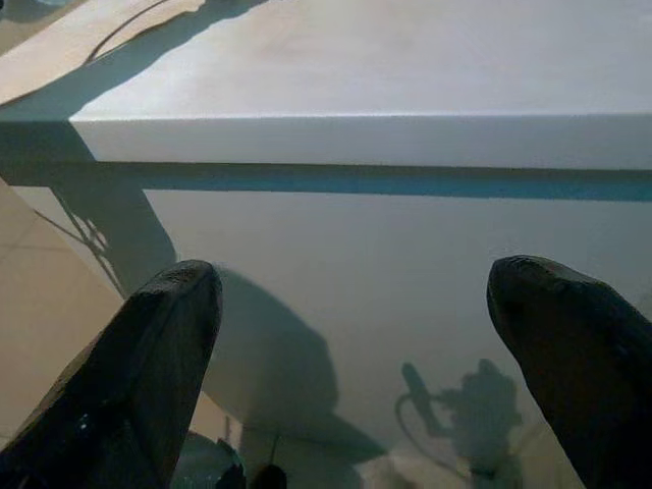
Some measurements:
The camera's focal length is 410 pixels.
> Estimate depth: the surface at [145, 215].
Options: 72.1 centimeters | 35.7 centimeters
35.7 centimeters
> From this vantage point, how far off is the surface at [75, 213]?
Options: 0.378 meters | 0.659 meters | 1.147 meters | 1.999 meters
0.378 meters
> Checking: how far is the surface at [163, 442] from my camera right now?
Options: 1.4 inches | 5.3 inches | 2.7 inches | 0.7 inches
2.7 inches
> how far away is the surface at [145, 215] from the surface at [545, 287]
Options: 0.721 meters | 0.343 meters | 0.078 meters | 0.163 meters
0.343 meters
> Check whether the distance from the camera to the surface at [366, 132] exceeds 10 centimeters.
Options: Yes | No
Yes
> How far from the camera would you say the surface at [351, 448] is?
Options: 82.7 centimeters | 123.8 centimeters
82.7 centimeters
